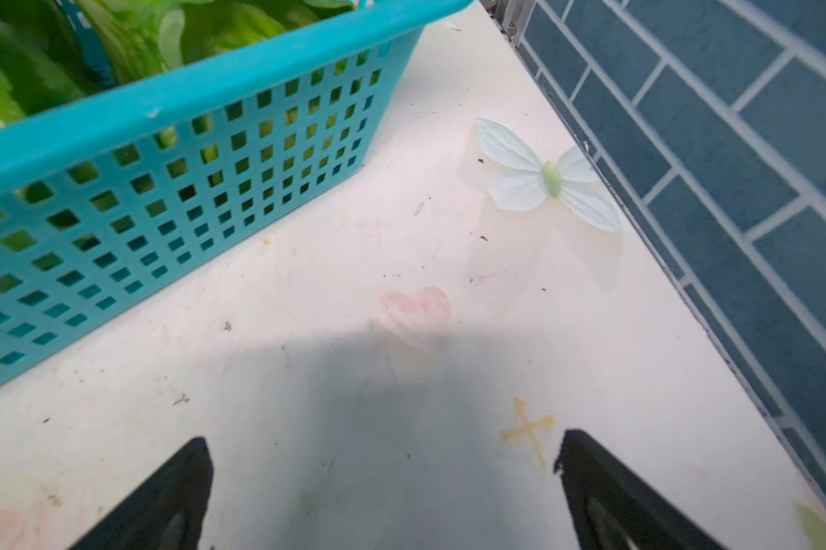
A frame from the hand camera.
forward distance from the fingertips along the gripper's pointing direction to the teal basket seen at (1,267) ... 2.2 centimeters
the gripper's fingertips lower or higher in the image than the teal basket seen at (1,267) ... Lower
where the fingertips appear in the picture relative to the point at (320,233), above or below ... Below
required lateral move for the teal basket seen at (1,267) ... Left
